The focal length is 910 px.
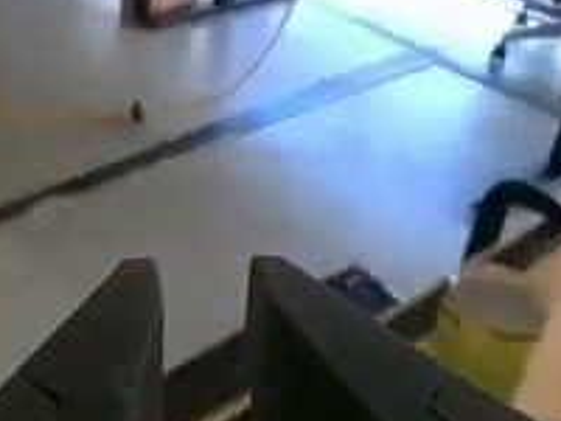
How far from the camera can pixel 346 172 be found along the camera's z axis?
8.461ft

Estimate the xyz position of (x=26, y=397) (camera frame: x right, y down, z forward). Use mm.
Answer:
(-20, 14, 69)

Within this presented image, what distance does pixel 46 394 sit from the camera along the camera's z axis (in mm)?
69

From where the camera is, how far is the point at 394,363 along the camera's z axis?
8.0 cm

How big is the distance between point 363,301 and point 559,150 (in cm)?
160.9

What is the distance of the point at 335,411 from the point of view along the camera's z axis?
7.6cm

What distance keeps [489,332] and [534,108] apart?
2.629m

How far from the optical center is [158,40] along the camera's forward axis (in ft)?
10.026

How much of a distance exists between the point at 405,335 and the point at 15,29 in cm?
249.8

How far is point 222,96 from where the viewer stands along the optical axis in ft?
9.208

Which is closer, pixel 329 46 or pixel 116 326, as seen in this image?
pixel 116 326

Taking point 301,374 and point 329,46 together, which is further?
point 329,46

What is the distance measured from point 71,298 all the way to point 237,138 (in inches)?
33.84

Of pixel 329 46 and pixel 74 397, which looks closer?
pixel 74 397

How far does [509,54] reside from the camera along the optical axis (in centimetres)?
345.5

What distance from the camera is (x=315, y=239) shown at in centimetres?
228.2

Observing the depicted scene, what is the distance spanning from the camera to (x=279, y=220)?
7.610ft

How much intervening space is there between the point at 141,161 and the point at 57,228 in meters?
0.394

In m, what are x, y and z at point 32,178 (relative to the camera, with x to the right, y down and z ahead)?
(-0.633, -0.080, 2.250)

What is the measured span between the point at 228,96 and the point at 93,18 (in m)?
0.658

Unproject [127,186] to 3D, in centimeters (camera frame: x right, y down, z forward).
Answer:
(-39.7, -6.1, 231.5)
